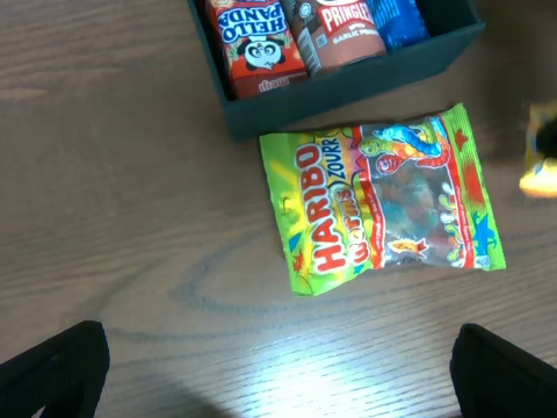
Q: Lateral alignment with the Haribo bag at x=381, y=202: which direction should the gripper move?
A: right
Q: Picture the gripper moving 10cm forward the way it points: would its fingertips end up past the red snack packet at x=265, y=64?
A: no
Q: Across the image, toward the Haribo bag at x=381, y=202, which way does the red snack packet need to go? Left or right?
A: right
Q: On screen, must the red snack packet move down or up to reach the Haribo bag at x=381, y=202?
A: down
